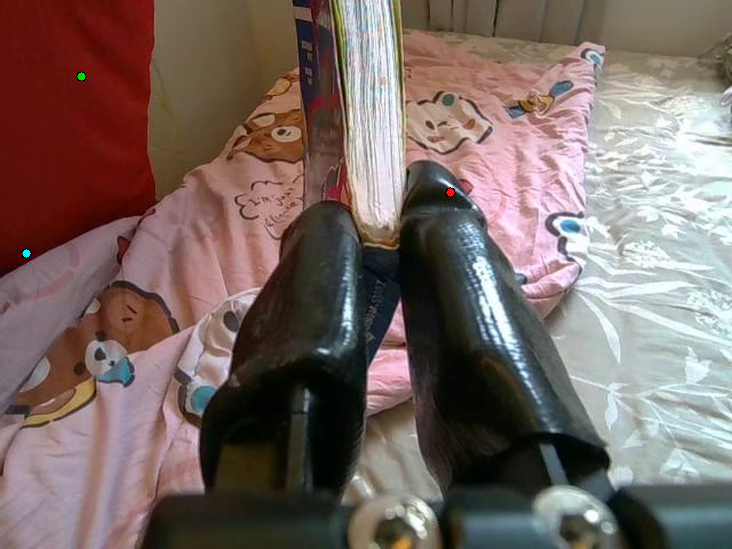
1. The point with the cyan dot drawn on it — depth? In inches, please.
Approx. 22 inches.
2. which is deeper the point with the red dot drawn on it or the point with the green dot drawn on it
The point with the green dot drawn on it.
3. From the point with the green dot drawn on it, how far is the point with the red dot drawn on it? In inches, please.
Approx. 22 inches.
